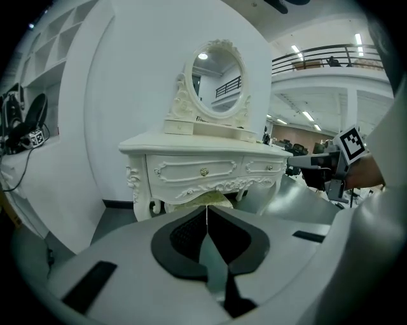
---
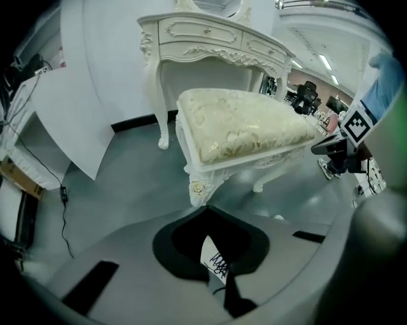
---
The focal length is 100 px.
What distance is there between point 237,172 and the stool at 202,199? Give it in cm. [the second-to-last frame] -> 24.9 centimeters.
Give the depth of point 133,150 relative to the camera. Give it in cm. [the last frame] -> 59.7 centimeters.
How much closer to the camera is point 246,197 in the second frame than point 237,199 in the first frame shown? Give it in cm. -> 63.2 centimeters.
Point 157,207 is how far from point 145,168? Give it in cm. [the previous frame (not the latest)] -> 62.1 centimeters.
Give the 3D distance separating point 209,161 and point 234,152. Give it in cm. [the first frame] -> 11.2 centimeters.
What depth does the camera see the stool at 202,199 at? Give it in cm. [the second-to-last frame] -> 52.1 centimeters.
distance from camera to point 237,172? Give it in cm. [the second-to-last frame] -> 44.6 centimeters.
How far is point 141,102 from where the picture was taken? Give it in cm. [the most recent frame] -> 64.5 centimeters.
